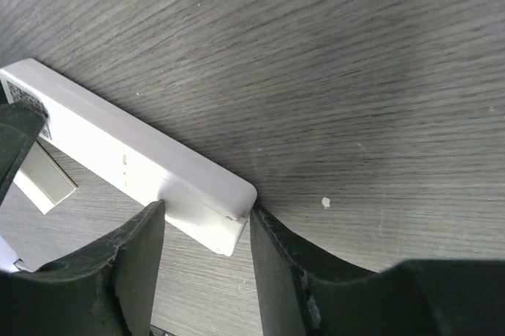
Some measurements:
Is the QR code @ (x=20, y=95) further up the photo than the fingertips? Yes
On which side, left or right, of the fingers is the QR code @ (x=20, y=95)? Left
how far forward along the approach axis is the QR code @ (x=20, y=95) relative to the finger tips 56mm
